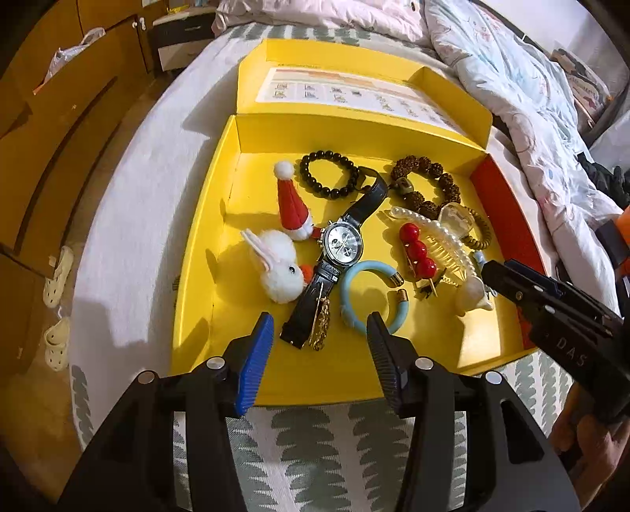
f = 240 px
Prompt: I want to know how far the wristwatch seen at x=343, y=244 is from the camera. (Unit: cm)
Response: 20.2

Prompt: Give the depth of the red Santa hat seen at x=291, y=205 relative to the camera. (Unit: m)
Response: 0.183

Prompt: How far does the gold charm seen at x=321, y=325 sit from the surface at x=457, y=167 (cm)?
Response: 28.4

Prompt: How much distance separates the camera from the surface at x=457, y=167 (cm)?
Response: 28.5

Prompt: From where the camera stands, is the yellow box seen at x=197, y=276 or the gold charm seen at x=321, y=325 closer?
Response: yellow box

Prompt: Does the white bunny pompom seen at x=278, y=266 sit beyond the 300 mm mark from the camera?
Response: no

